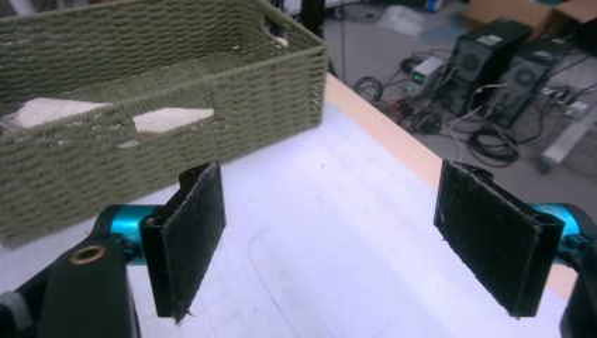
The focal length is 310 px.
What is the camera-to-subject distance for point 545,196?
4.043 feet

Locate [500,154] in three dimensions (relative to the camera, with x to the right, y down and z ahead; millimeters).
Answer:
(924, -70, 1379)

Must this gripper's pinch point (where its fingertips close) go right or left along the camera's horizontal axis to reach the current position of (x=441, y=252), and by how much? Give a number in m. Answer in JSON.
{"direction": "right", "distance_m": 0.142}

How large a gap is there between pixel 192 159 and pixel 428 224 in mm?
281

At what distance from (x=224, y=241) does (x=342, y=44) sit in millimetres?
1992

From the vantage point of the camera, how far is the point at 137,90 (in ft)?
1.566

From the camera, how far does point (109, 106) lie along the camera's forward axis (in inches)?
10.80

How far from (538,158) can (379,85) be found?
797mm

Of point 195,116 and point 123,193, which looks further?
point 195,116

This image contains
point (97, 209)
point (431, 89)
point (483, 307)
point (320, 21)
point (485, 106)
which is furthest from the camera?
point (431, 89)

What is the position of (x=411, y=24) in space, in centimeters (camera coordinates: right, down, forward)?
(85.4, -108.1, 226.5)

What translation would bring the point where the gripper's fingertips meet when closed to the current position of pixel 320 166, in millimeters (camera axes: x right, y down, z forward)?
(21, -12, 282)

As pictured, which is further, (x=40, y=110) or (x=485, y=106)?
(x=485, y=106)

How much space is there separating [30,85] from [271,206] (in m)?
0.395

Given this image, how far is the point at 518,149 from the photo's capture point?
1404 millimetres

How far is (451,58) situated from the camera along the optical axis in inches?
56.41

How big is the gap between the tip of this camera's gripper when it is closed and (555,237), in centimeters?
6.7

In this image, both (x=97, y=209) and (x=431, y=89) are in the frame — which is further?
(x=431, y=89)

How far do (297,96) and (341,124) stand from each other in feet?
0.315

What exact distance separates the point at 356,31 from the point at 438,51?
579mm

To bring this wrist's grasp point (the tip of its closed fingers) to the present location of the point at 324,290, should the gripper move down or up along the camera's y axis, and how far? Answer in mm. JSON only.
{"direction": "down", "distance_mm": 106}

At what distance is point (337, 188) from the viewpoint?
372mm

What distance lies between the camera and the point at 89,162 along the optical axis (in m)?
0.291

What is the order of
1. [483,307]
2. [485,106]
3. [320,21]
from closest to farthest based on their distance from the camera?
[483,307] < [320,21] < [485,106]

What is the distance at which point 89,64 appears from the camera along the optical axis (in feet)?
1.494

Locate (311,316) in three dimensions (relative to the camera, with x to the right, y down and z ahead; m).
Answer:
(0.013, 0.131, 0.272)

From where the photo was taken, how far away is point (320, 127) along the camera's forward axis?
447mm
